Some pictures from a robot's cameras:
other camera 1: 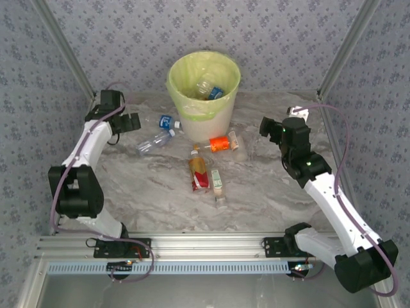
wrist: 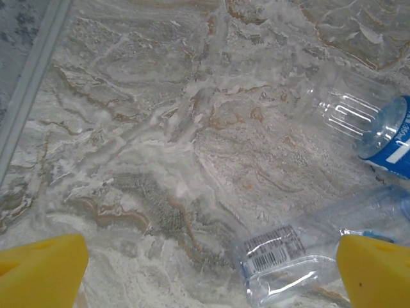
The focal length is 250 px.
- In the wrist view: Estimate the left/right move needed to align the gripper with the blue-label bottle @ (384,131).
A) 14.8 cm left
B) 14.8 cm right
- B)
